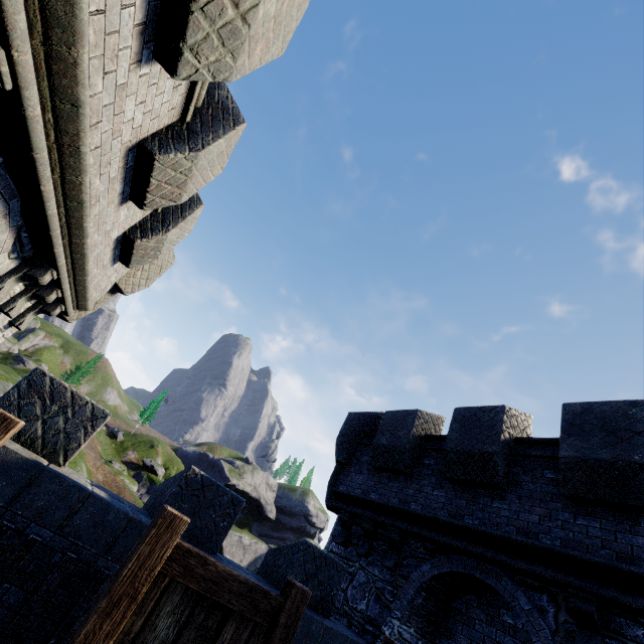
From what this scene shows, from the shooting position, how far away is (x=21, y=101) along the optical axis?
256 centimetres

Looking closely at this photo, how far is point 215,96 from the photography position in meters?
5.03

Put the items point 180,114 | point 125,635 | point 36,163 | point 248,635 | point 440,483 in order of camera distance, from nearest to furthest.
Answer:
point 125,635 → point 248,635 → point 36,163 → point 180,114 → point 440,483

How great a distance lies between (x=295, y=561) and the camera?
262 inches

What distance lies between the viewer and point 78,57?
2496mm

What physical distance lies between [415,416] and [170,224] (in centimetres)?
807

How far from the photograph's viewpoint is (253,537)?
72312mm

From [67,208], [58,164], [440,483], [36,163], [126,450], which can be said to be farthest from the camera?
[126,450]

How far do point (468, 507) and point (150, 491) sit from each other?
186 ft

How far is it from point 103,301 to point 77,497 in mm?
5359

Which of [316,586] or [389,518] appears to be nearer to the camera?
[316,586]

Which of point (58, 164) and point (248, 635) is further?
point (58, 164)

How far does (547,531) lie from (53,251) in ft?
30.9

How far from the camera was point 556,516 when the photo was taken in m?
5.83

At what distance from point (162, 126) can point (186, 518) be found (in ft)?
15.5

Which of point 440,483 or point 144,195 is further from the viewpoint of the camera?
point 440,483

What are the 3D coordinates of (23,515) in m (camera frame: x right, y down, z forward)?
(-3.89, 2.52, 4.20)

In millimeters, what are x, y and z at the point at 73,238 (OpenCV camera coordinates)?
(-3743, -1253, 4859)

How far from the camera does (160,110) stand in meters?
4.02

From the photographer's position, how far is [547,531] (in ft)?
19.0

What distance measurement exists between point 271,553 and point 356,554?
285 centimetres

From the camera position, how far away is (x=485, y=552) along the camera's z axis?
20.7ft

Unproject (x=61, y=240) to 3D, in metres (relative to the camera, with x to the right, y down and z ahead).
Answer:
(-3.91, -1.22, 4.84)
